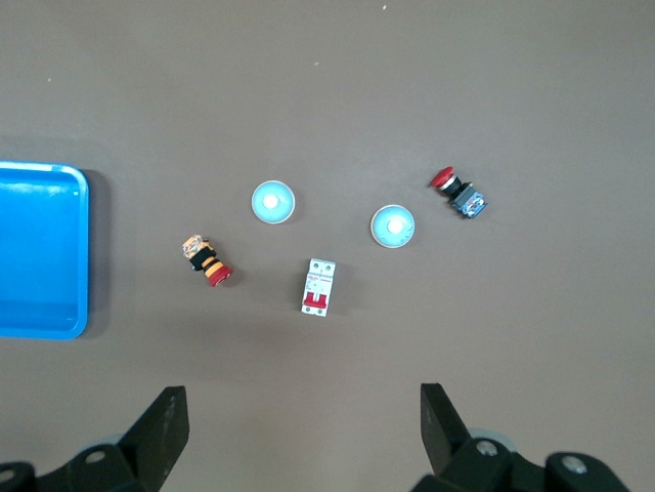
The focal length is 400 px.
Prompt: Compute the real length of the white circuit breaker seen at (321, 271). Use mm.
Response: 76 mm.

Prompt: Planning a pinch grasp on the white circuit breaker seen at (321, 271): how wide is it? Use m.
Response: 0.037 m.

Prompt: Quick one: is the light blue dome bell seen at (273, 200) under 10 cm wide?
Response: Yes.

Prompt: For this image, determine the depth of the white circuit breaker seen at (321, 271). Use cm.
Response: 56.2 cm.

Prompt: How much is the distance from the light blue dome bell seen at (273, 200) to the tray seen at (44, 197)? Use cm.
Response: 36.3 cm.

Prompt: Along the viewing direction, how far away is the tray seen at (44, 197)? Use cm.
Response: 60.4 cm.

